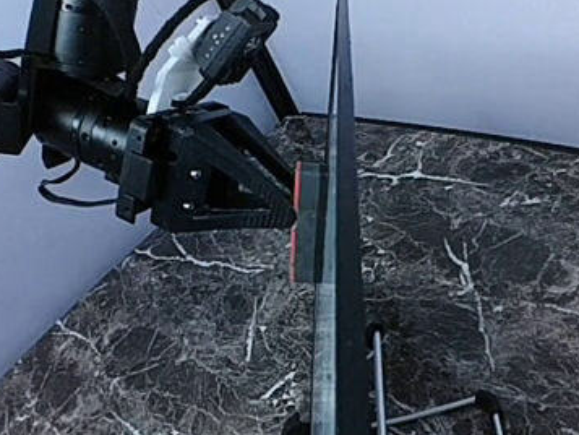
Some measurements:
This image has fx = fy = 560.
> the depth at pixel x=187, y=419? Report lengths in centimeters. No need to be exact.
about 51 centimeters
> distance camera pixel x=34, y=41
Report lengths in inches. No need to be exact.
about 13 inches
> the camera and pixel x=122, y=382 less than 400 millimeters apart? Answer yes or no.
no
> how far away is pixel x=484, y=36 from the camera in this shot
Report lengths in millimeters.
about 585 millimeters
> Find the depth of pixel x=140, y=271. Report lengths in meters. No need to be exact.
about 0.77 meters
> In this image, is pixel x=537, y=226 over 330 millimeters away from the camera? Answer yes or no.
yes
